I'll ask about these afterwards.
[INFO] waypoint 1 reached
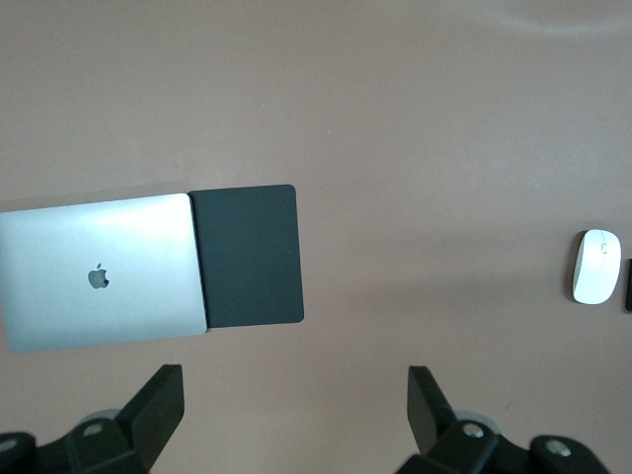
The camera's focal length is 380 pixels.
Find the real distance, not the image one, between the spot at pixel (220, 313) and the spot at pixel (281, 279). 4.2 in
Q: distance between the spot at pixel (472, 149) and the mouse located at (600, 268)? 10.1 in
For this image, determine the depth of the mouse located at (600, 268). 21.9 in
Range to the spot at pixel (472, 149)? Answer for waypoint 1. 22.2 in
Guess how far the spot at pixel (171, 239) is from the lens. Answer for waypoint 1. 22.0 in
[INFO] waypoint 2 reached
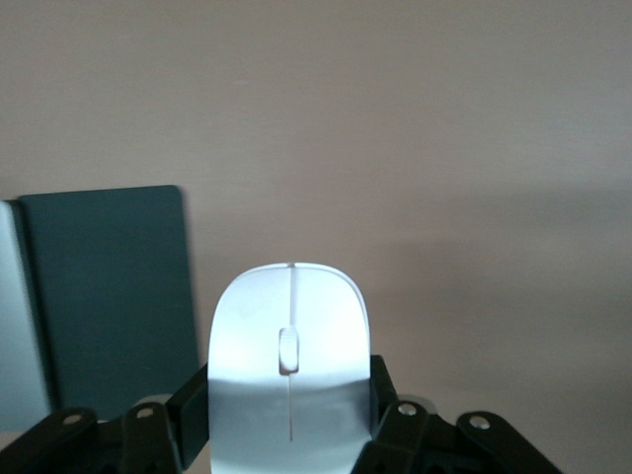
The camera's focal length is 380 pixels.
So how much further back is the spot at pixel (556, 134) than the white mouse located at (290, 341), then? 5.3 in
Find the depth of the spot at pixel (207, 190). 12.0 in
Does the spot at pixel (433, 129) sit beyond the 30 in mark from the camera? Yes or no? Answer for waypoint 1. no
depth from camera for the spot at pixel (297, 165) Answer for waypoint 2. 11.5 in
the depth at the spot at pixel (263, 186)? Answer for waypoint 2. 11.7 in
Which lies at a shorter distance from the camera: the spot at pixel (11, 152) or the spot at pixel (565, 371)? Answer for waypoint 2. the spot at pixel (565, 371)
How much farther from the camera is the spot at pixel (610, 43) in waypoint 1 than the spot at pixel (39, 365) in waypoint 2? 8.4 in
